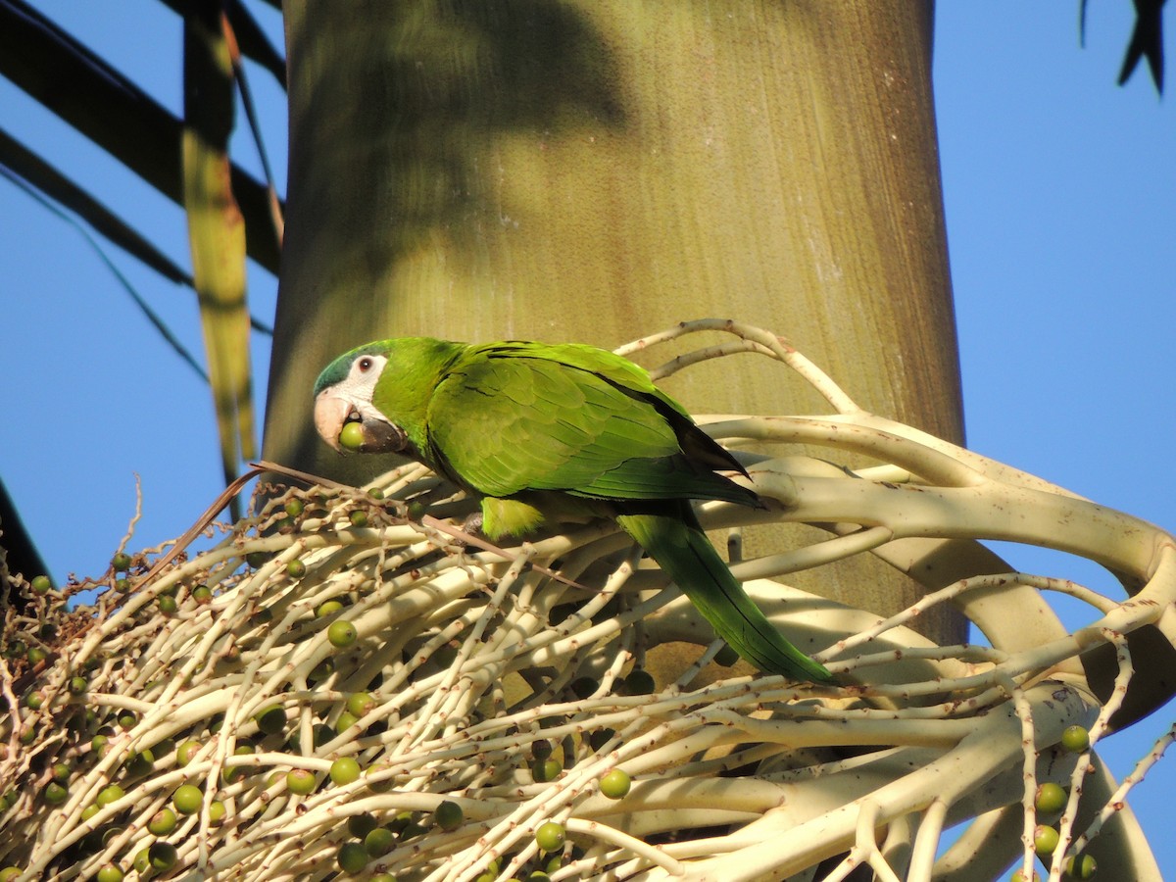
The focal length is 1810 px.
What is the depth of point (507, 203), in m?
0.941
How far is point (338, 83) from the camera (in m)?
1.003
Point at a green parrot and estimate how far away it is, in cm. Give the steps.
Pixel: (558, 454)
Edges: (349, 352), (829, 676)
Size in the image = √((829 − 349)² + (676 − 352)²) = 579 px
Actual size ≈ 27.5 cm
Depth = focal length × actual size ÷ size in the image = 1810 × 27.5 ÷ 579 = 86.0 cm
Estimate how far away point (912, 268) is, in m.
0.997
